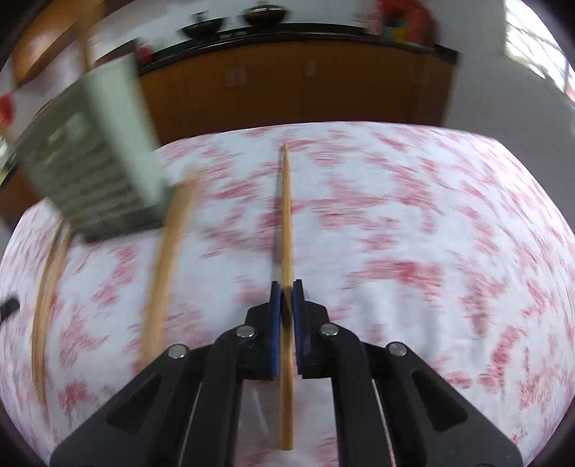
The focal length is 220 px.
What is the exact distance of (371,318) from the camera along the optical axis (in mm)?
114

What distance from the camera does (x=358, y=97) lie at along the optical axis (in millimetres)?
1116

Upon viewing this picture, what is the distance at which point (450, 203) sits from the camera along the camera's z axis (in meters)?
0.171

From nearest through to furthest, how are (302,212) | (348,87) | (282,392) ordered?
(282,392), (302,212), (348,87)

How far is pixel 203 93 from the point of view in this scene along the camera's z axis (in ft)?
3.212

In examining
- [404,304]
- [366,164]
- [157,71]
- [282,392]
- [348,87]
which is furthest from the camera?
[348,87]

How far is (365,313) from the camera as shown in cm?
11.7

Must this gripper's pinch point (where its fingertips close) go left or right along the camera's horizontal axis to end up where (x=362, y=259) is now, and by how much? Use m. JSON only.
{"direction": "right", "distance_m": 0.049}

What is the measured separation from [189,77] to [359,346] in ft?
4.328

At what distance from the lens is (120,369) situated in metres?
0.093

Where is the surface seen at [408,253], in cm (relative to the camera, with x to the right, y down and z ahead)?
(8.7, 1.4, 14.0)

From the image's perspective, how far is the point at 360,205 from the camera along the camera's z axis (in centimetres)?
17.2

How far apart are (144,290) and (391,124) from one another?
14.35 inches

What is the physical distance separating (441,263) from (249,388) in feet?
0.492

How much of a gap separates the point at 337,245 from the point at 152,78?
1.332 meters

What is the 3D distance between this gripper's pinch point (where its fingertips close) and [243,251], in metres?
0.044

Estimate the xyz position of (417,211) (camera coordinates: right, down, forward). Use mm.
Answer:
(112, -19, 165)

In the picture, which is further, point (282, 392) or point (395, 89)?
point (395, 89)

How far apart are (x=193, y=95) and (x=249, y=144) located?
109.8 centimetres

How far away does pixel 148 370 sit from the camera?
53 millimetres

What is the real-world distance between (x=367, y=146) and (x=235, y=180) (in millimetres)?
156

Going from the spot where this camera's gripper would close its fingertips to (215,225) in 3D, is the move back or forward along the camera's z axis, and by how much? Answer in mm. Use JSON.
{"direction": "forward", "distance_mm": 36}

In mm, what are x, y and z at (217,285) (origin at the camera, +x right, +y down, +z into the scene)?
(-44, 32, 133)

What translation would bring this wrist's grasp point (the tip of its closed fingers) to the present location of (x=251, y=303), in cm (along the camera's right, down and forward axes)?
(-2.2, 0.4, -0.4)

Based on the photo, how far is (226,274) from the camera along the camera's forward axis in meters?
0.138

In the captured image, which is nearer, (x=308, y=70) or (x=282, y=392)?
(x=282, y=392)

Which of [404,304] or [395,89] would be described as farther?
[395,89]
